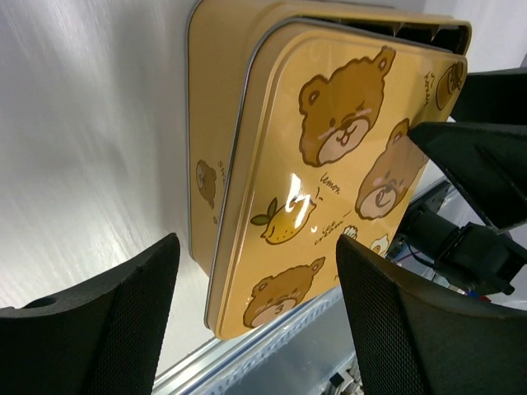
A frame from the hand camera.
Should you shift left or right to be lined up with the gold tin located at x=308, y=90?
right
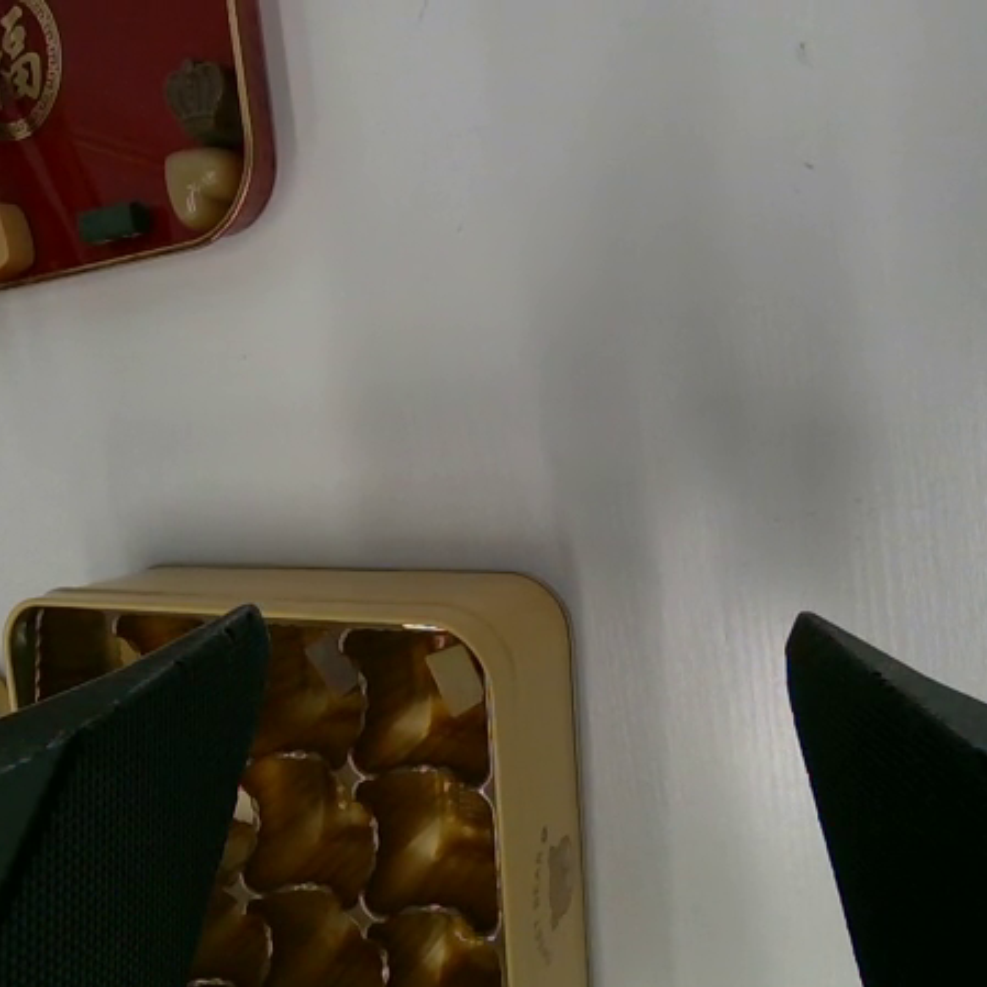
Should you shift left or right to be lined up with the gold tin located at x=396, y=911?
left
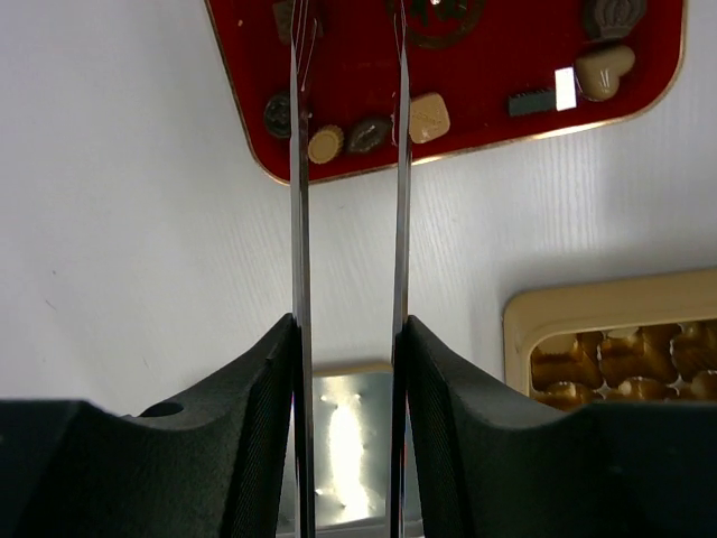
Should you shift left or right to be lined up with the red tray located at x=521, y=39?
right
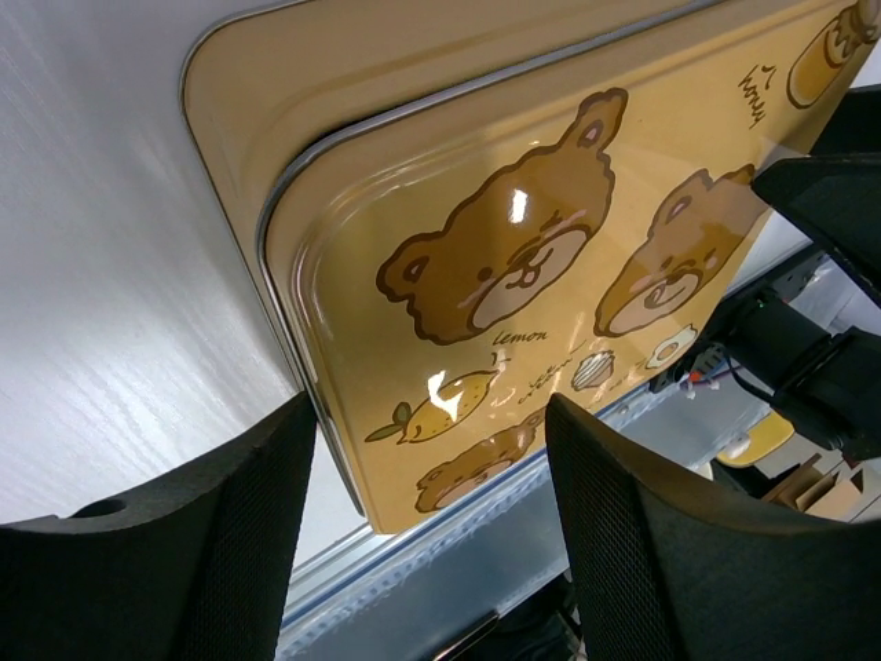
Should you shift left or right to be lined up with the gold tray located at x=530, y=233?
right
